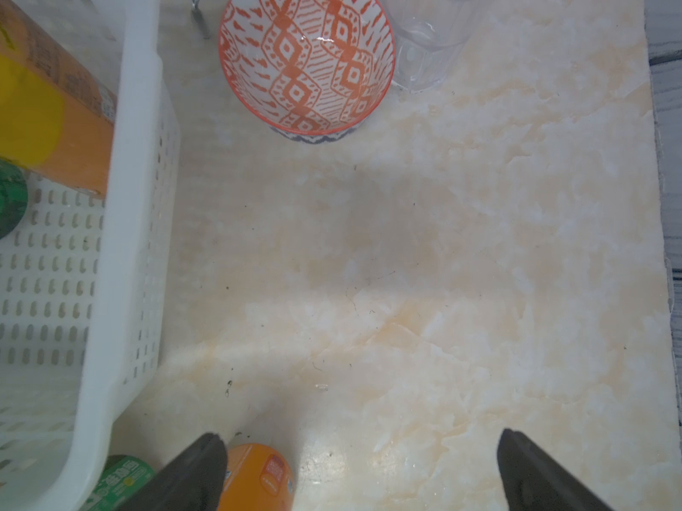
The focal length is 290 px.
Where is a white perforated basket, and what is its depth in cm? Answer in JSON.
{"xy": [61, 290], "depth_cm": 21.1}
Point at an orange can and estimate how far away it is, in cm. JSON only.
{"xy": [259, 482], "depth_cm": 17.8}
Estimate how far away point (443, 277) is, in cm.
24.3
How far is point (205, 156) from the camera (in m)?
0.233
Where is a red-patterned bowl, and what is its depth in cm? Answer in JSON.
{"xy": [307, 54], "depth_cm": 23.2}
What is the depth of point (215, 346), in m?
0.222
